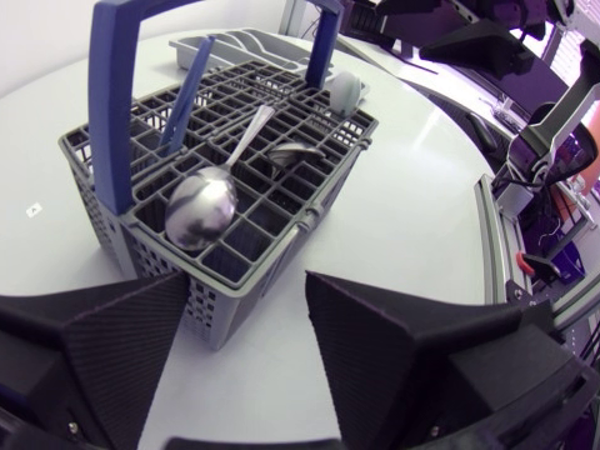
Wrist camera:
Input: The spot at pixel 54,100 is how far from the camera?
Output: 30.7 cm.
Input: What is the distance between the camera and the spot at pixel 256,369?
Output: 19.5 cm.
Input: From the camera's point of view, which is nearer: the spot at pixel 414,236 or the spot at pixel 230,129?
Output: The spot at pixel 230,129.
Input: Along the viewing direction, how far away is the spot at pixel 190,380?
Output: 17.3 cm.
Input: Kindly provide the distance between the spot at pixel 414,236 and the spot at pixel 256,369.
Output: 25.2 cm.
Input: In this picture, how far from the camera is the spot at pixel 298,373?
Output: 20.3 cm.
